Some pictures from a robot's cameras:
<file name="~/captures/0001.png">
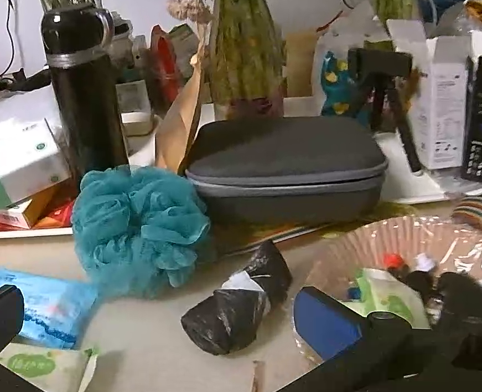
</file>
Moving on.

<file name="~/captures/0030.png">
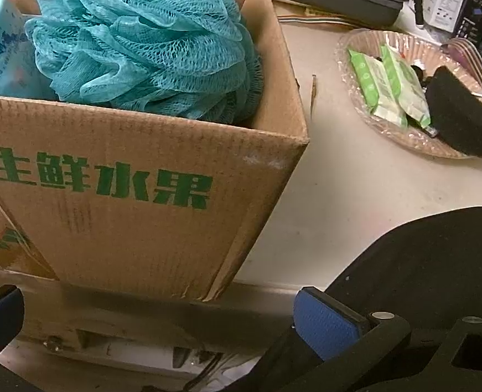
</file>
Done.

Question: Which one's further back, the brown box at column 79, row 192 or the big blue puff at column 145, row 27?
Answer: The brown box

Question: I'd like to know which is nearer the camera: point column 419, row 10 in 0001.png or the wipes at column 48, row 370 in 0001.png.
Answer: The wipes at column 48, row 370 in 0001.png

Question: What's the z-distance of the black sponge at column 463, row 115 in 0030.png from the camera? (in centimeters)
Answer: Roughly 43.4 cm

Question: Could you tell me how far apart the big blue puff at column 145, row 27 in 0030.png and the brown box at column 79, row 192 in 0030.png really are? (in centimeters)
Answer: Roughly 8.4 cm

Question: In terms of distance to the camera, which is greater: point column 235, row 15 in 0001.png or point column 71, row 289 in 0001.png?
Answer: Point column 235, row 15 in 0001.png

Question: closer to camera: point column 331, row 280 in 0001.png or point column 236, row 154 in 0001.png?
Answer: Point column 331, row 280 in 0001.png

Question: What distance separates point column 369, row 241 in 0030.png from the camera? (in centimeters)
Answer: Roughly 36.5 cm

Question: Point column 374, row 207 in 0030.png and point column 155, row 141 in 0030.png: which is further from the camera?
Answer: Point column 374, row 207 in 0030.png

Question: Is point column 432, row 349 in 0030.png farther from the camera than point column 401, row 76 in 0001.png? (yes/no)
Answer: No

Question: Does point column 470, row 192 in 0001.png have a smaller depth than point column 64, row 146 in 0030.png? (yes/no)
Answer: No

